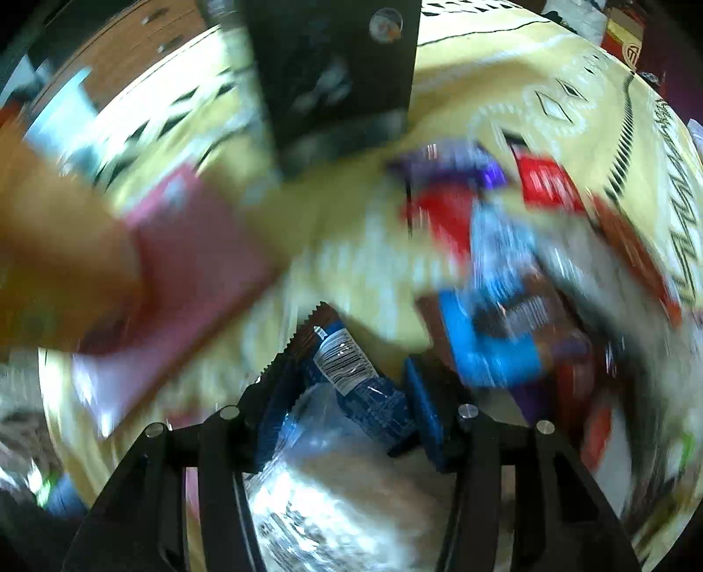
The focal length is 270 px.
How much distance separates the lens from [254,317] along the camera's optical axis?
12.5 cm

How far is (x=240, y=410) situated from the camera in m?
0.073

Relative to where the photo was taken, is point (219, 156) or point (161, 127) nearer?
point (219, 156)

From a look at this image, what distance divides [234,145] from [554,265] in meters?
0.206

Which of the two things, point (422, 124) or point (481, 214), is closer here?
point (481, 214)

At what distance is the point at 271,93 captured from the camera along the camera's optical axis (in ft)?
0.344

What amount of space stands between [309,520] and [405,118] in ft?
0.754

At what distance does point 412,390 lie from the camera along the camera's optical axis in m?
0.093

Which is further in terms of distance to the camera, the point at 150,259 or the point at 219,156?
the point at 219,156

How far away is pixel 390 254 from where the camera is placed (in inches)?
4.92

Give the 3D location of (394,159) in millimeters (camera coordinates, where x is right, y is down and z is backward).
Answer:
(25, -76, -140)

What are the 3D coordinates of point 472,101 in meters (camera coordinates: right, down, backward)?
(0.092, -0.144, -0.150)

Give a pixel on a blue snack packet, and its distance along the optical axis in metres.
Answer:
(356, 383), 0.101 metres

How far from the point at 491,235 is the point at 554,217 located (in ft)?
0.139

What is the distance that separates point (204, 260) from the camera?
0.123 meters

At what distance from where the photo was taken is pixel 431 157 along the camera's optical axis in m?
0.135

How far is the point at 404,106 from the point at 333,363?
157mm

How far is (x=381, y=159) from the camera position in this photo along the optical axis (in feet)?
0.465
